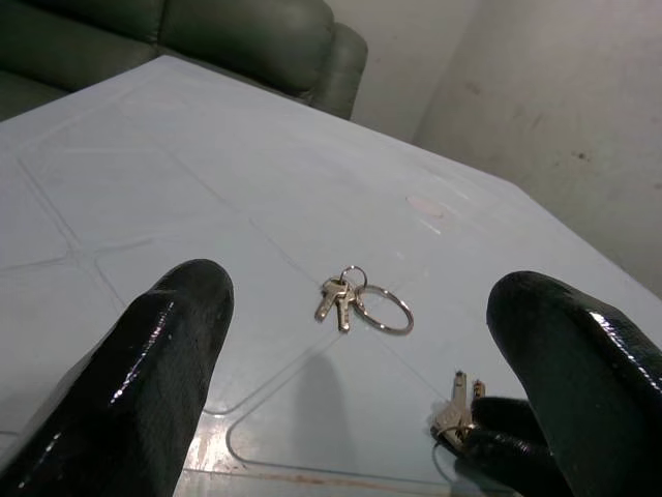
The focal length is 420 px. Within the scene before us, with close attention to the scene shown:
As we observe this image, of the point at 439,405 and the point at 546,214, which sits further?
the point at 546,214

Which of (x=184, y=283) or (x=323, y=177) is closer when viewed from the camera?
(x=184, y=283)

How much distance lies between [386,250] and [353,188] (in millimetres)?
134

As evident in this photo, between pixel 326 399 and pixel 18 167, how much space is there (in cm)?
22.8

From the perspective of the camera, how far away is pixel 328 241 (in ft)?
1.047

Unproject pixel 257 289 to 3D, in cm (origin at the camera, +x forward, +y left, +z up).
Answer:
(23.3, 4.5, -2.3)

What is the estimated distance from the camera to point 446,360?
24.2 cm

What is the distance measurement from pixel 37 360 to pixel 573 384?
0.546ft

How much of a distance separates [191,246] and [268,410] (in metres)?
0.117

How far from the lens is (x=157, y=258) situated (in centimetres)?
22.4

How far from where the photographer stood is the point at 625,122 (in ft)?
2.874

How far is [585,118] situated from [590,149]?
85mm

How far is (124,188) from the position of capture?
274 millimetres

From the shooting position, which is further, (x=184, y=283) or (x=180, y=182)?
(x=180, y=182)

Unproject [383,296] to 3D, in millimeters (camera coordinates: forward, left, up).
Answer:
(277, -30, -32)

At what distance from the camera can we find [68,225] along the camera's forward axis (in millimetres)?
219

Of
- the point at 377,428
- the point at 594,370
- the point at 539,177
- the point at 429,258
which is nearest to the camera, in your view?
the point at 594,370

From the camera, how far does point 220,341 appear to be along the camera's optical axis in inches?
3.67

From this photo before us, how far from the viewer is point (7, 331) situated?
6.03 inches

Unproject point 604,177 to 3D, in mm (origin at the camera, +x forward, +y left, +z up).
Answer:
(884, -564, 148)

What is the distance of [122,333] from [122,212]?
0.210 metres

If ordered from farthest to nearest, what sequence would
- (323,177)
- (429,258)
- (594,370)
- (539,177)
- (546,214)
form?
(539,177)
(546,214)
(323,177)
(429,258)
(594,370)

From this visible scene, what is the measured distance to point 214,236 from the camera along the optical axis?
0.864 feet
